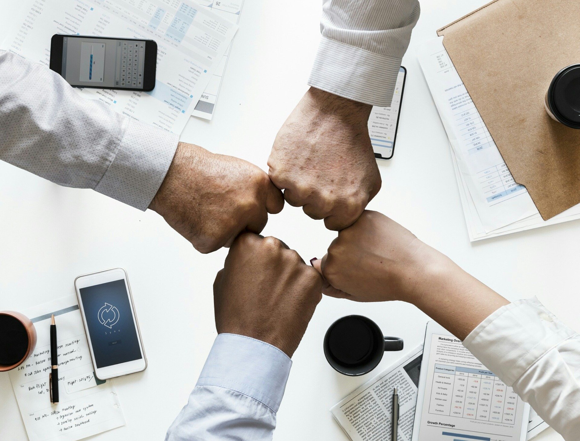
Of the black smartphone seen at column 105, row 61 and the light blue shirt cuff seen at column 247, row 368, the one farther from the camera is the black smartphone.
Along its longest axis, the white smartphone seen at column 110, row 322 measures 13.7 centimeters.
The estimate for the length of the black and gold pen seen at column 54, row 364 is 11.3 centimeters.
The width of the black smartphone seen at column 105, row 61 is 6.6 centimeters.
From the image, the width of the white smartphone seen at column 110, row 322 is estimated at 6.8 centimeters.
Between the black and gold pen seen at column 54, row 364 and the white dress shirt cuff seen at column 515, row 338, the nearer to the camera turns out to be the white dress shirt cuff.
